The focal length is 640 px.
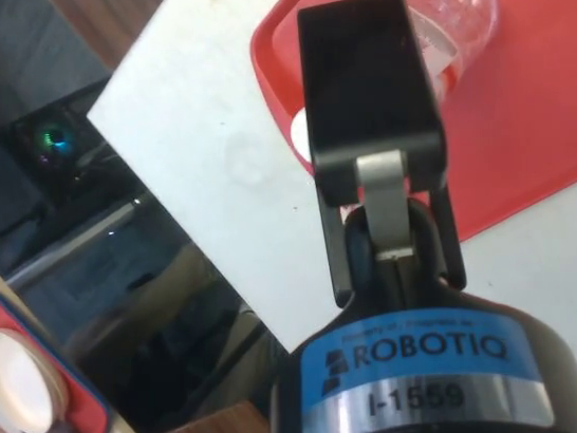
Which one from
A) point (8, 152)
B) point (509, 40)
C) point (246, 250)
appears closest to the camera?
point (509, 40)

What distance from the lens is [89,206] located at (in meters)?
1.670

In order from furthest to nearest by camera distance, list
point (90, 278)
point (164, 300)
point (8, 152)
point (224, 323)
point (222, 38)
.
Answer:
point (90, 278) > point (224, 323) > point (164, 300) > point (8, 152) > point (222, 38)

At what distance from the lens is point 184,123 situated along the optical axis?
683 millimetres

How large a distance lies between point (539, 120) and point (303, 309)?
346 mm

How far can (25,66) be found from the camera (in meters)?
1.987

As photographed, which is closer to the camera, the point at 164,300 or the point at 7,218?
the point at 7,218

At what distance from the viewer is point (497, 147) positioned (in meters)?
0.513

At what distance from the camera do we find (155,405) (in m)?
2.012

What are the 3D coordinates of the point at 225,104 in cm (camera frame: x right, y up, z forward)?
(-6.3, 11.2, 64.1)

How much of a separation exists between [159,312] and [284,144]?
1.279 metres

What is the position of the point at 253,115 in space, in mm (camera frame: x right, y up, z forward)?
(-35, 99, 629)

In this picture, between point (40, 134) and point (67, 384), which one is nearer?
point (67, 384)

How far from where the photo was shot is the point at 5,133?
1.453 metres

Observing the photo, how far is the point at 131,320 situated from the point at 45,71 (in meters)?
0.806

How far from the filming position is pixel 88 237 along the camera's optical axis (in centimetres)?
171.2

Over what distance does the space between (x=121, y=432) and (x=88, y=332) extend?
22.27 inches

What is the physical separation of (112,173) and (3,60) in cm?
70.8

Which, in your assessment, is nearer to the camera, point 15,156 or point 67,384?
point 67,384

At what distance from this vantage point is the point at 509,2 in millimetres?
458

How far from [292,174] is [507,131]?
0.218 meters

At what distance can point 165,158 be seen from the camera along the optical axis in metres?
0.725

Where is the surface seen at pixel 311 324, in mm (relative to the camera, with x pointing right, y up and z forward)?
(26, -124, 733)
